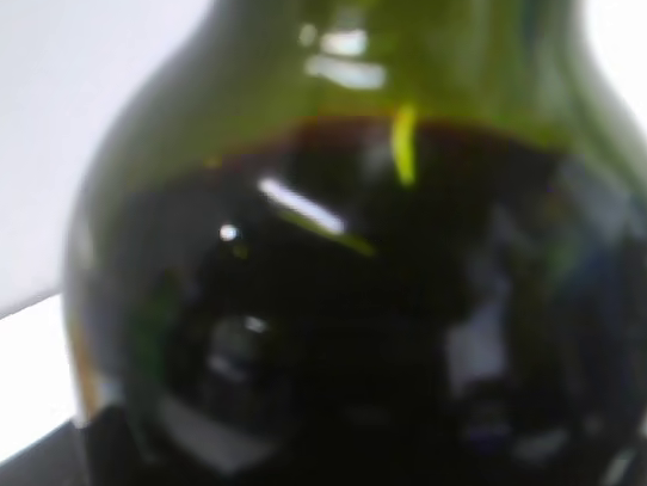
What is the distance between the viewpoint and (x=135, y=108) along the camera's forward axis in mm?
272

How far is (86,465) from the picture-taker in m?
0.076

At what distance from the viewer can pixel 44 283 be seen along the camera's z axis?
36.0cm

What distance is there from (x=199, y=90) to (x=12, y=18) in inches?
4.05

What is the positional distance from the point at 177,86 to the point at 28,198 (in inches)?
4.95

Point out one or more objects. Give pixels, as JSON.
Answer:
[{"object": "bottle", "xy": [377, 320]}]

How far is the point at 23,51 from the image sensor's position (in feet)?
0.984

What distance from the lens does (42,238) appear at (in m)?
0.349

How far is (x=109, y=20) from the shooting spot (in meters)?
0.324

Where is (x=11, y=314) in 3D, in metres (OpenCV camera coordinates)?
(-0.182, 0.042, 0.344)

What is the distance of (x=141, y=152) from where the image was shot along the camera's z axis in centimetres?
26.0

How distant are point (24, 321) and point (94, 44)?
161 mm

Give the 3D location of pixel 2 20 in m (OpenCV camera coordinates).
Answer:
(-0.157, -0.109, 0.287)

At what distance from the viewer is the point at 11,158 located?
31.9 centimetres
